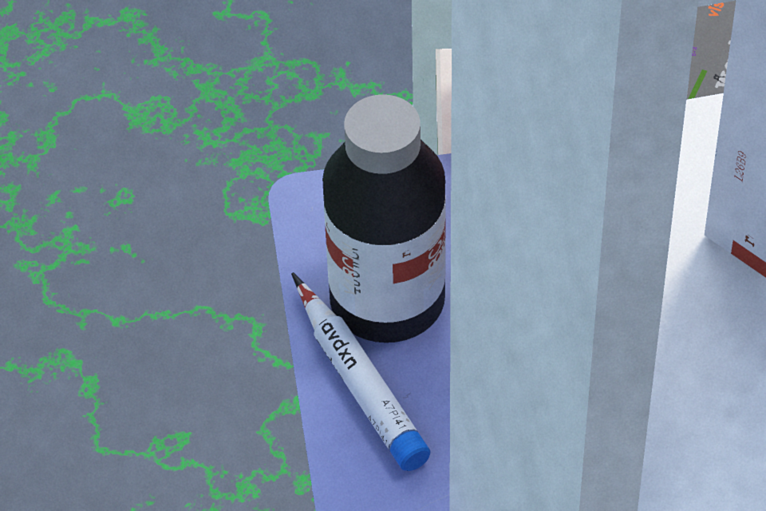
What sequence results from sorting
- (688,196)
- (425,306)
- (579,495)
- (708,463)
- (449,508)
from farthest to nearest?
1. (425,306)
2. (449,508)
3. (688,196)
4. (708,463)
5. (579,495)

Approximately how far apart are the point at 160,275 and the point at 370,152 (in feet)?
3.231

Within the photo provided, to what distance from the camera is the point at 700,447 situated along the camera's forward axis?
2.364 ft

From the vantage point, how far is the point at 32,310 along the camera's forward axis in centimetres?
192.3

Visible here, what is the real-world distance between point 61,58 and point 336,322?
3.542 feet

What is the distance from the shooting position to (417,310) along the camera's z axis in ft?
3.430

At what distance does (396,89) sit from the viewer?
2.053 meters

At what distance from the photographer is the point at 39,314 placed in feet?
6.302

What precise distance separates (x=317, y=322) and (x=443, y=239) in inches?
2.61

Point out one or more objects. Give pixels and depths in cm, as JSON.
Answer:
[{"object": "bottle", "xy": [384, 223], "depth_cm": 99.4}]

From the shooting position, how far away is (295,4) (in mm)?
2113

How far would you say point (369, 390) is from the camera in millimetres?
1027

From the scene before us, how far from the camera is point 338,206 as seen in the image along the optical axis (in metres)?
0.999

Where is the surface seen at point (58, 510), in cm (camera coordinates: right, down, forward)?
(-23.6, 18.6, 181.4)

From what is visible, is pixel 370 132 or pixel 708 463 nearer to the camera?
pixel 708 463

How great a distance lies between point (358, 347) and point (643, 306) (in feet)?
1.448

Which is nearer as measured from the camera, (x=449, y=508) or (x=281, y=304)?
(x=449, y=508)

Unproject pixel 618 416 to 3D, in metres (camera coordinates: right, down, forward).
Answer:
(0.061, 0.042, 0.644)
